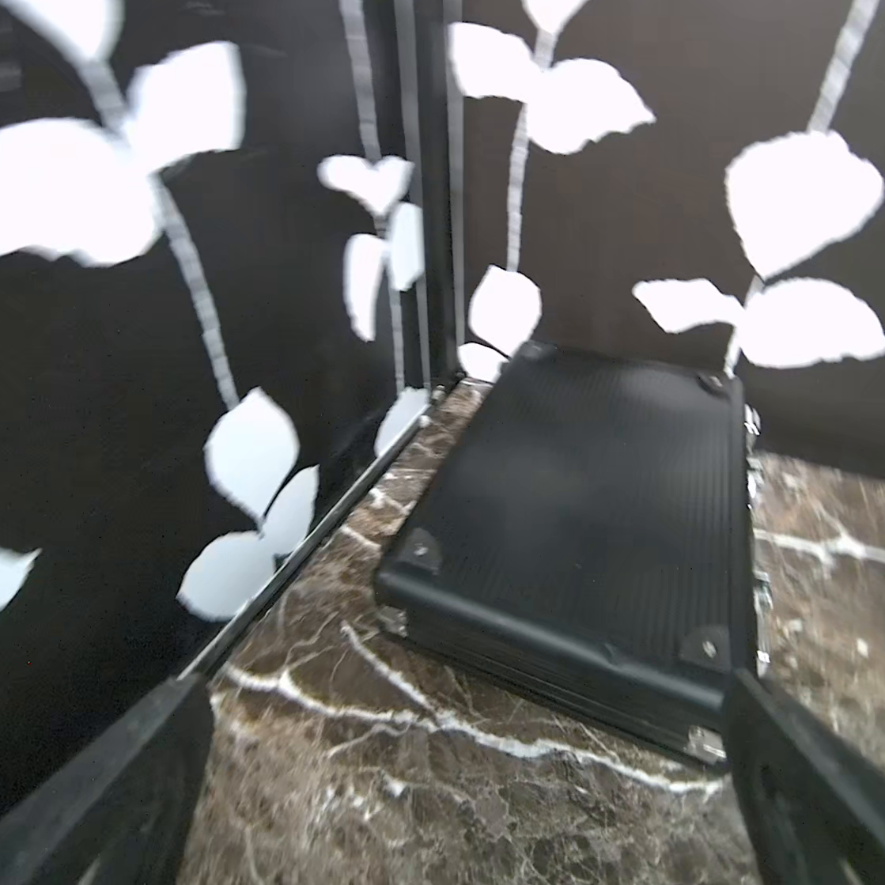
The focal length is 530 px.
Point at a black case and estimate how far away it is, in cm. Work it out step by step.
Position in the image: (562, 570)
Edge pixels: (429, 486), (750, 580)
Apparent span = √((750 - 429)² + (580 - 486)²) = 334 px
True span ≈ 19.7 cm
Depth = focal length × true span / apparent span = 530 × 19.7 / 334 = 31.3 cm
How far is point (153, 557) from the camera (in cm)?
34.0
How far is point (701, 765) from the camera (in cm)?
26.3
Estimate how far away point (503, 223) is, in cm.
52.2
